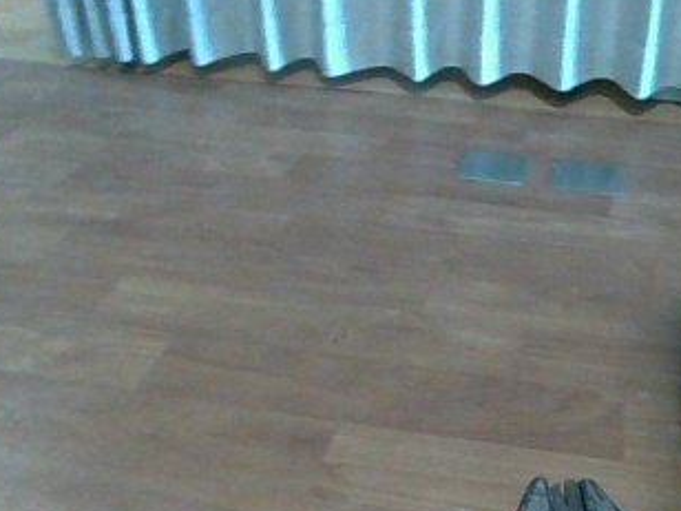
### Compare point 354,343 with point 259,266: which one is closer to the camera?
point 354,343

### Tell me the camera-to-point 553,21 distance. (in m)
1.96m

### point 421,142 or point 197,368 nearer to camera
point 197,368

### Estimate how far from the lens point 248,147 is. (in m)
1.85m

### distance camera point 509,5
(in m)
1.97m

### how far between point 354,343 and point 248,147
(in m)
0.78m

